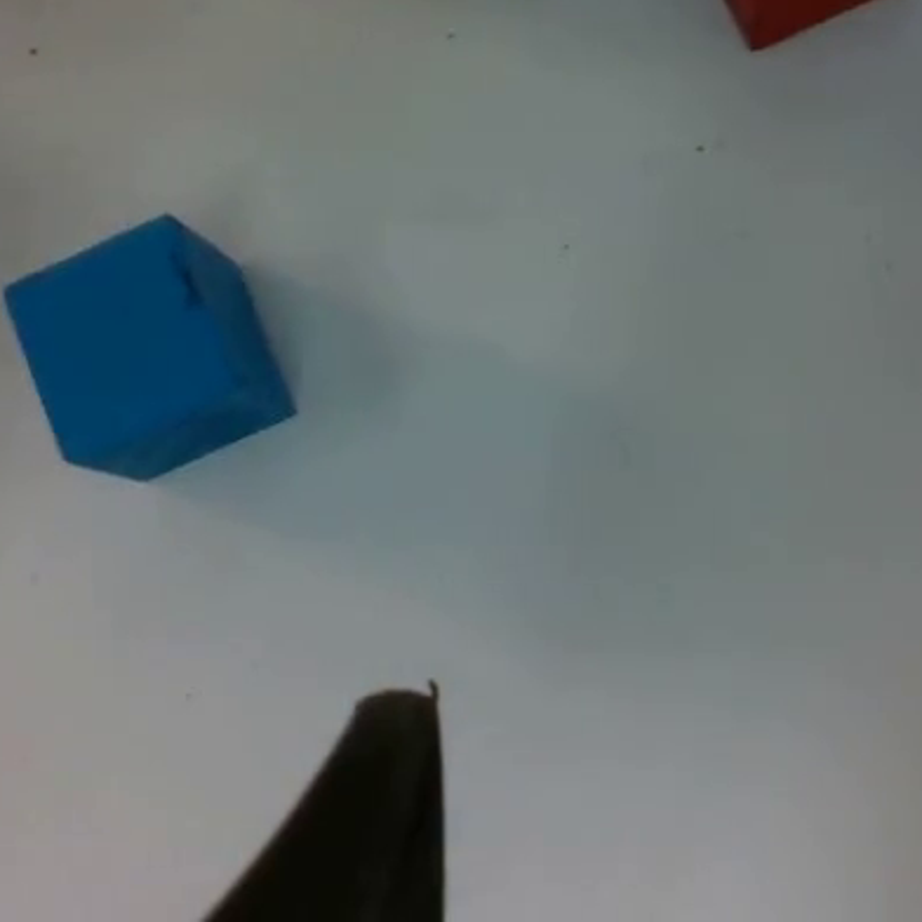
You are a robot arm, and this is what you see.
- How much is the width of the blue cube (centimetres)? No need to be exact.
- 6 cm
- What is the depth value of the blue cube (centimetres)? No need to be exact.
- 36 cm
